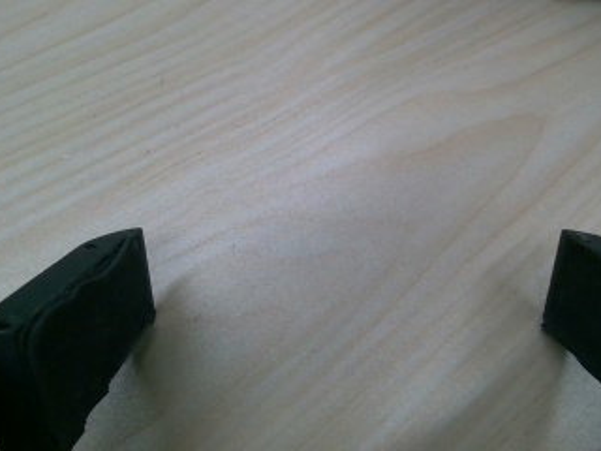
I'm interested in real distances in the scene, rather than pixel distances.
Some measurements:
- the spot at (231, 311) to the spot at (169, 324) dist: 1.5 cm
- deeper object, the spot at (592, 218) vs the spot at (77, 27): the spot at (77, 27)
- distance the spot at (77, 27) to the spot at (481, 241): 14.9 cm
